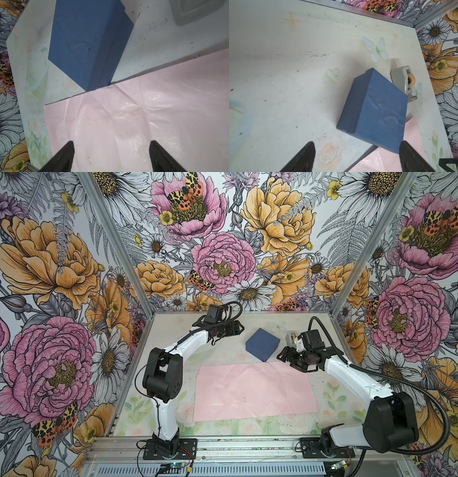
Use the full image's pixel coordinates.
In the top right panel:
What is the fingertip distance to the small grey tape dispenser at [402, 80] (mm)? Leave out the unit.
311
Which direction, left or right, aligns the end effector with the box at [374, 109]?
right
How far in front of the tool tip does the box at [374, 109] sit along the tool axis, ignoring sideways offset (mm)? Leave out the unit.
114
